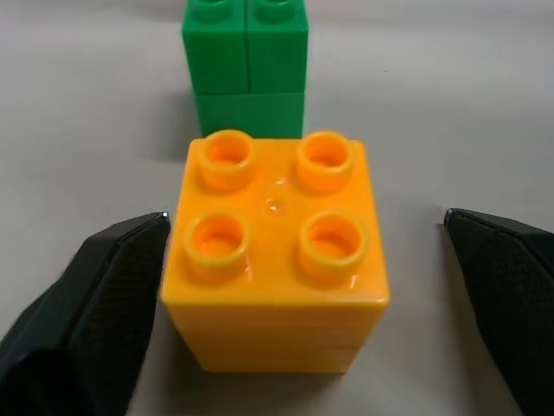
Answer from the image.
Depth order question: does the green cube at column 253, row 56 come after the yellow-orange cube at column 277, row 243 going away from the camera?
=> yes
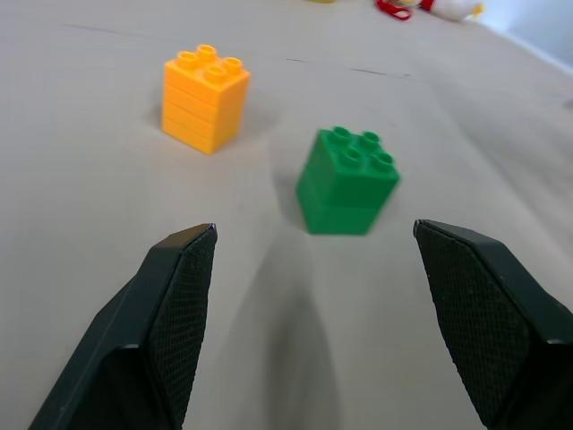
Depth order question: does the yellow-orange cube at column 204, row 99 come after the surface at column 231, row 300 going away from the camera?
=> yes
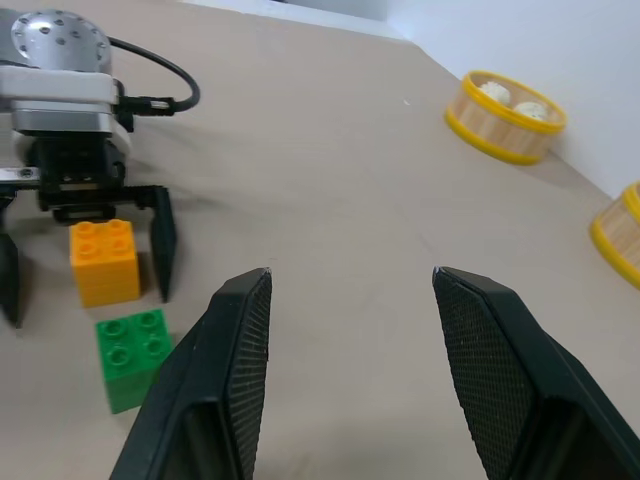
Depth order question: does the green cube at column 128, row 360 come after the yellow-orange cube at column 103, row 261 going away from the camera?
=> no
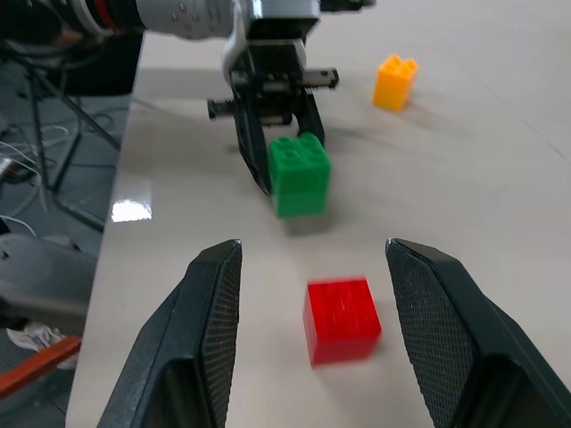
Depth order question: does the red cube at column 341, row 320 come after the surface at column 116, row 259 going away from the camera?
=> no
